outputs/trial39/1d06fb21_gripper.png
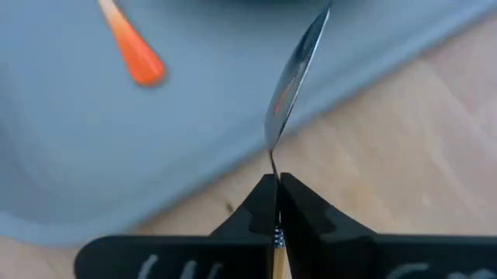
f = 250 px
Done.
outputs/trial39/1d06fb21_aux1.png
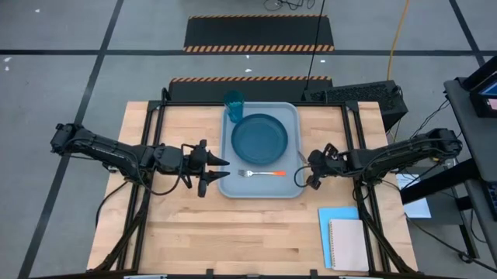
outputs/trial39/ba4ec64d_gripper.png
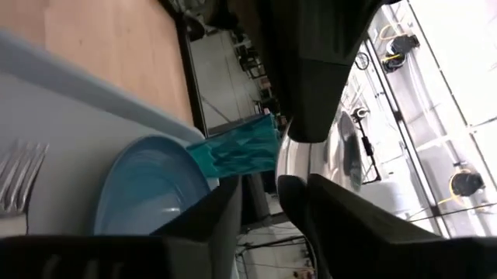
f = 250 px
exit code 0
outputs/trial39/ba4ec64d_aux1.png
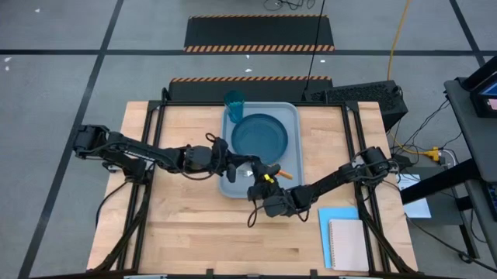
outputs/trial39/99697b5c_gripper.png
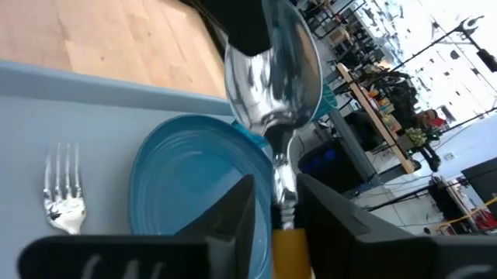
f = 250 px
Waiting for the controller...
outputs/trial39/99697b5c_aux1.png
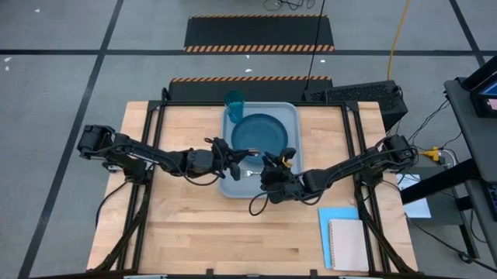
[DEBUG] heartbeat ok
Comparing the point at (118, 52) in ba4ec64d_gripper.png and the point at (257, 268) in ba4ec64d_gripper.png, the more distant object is the point at (257, 268) in ba4ec64d_gripper.png.
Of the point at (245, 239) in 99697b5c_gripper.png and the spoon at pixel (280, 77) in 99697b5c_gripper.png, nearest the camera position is the point at (245, 239) in 99697b5c_gripper.png.
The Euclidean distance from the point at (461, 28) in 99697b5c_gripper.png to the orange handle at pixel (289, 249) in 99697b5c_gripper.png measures 387.5 centimetres.
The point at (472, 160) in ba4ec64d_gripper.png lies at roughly 271.0 centimetres from the camera.
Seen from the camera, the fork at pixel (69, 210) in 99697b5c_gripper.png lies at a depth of 19.1 centimetres.
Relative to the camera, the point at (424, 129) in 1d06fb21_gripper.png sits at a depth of 16.2 centimetres.
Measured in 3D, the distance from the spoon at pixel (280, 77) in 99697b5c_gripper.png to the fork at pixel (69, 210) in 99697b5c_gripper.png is 19.0 centimetres.
